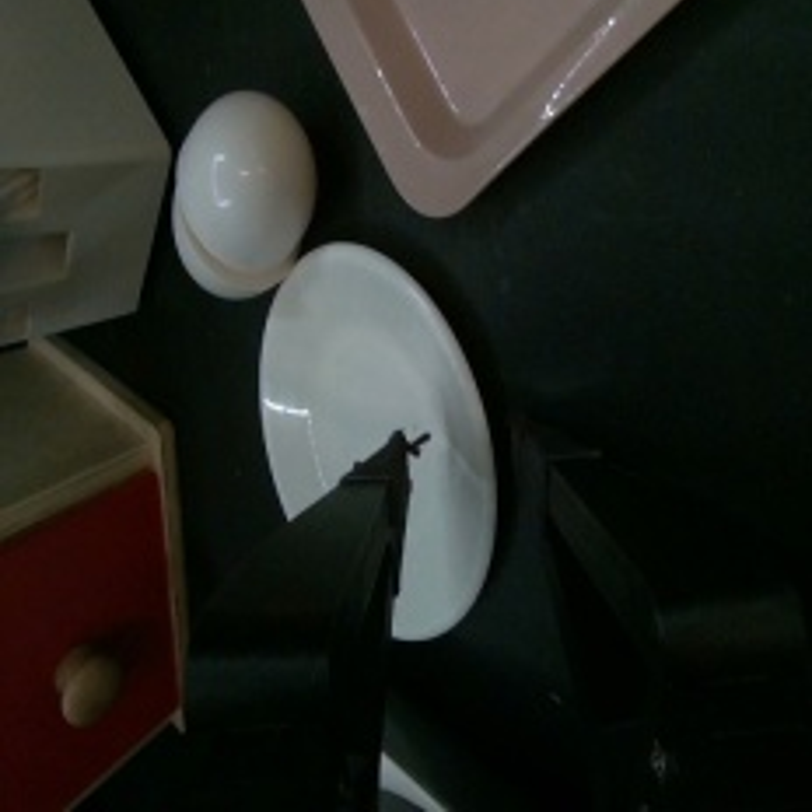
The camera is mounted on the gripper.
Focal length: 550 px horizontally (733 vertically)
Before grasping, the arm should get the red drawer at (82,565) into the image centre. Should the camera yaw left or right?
Left.
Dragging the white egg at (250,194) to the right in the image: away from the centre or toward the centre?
Toward the centre.
